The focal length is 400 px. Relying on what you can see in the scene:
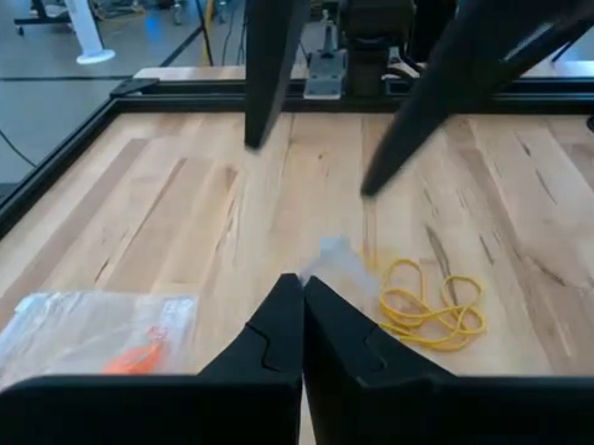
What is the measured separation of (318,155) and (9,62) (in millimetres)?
3641

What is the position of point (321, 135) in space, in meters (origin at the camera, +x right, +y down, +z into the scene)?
(0.030, -0.111, 0.515)

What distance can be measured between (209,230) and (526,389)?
1.193ft

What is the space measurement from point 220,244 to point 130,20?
13.760 feet

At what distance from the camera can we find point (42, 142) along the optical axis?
2012 mm

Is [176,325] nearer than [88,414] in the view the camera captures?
No

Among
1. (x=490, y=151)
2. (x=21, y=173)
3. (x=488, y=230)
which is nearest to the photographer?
(x=488, y=230)

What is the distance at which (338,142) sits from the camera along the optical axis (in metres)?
0.50

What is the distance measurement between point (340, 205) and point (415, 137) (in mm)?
302

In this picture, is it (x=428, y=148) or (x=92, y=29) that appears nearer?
(x=428, y=148)

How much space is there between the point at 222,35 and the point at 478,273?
3340mm

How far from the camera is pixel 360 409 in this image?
5.9cm

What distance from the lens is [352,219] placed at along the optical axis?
1.281 feet

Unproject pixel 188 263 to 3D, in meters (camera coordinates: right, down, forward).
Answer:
(-0.097, 0.037, 0.352)

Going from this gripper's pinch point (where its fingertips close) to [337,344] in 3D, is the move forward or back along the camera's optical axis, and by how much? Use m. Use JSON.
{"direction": "back", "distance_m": 0.041}

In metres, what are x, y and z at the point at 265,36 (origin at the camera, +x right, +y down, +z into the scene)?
(-0.008, -0.047, 0.102)

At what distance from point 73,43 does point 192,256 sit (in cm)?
379.6

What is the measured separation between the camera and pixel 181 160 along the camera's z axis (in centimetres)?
48.4

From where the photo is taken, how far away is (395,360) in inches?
2.49

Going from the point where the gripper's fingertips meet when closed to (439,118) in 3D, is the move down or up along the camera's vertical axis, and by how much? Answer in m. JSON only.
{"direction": "up", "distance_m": 0.046}

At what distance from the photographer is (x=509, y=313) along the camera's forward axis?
30.7cm

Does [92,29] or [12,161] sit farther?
[92,29]

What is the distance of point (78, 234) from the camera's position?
15.15 inches

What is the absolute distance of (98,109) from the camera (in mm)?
559

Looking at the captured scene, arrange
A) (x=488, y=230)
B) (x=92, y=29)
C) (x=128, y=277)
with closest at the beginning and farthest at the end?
(x=128, y=277)
(x=488, y=230)
(x=92, y=29)

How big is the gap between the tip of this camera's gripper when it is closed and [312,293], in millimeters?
18

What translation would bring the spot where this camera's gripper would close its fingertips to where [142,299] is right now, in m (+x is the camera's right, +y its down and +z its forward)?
(-0.128, 0.044, 0.211)
